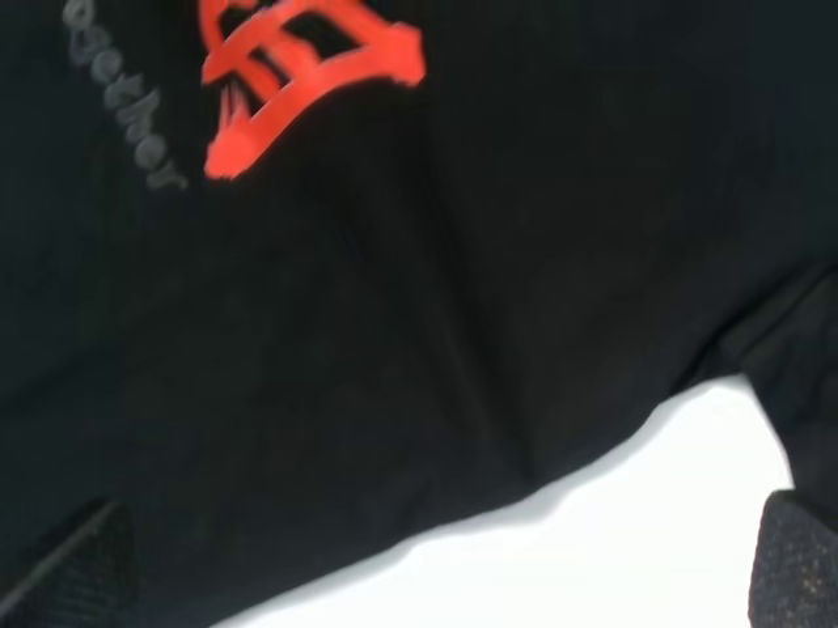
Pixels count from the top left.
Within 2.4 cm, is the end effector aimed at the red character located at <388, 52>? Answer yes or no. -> no
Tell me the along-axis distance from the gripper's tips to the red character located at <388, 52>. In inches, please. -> 4.5 in
